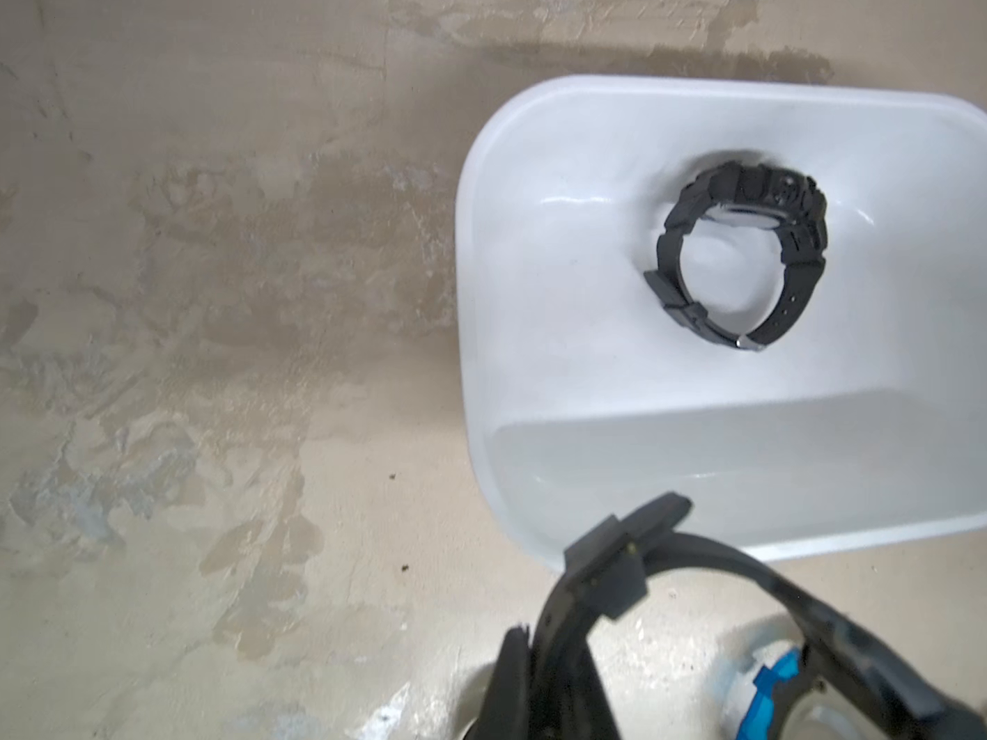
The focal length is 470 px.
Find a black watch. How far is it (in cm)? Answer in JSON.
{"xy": [737, 194], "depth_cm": 19.6}
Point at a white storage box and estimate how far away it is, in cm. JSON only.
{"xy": [876, 432], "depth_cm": 24.9}
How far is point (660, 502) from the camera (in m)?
0.087
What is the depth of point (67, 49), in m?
0.194
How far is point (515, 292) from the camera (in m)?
0.218
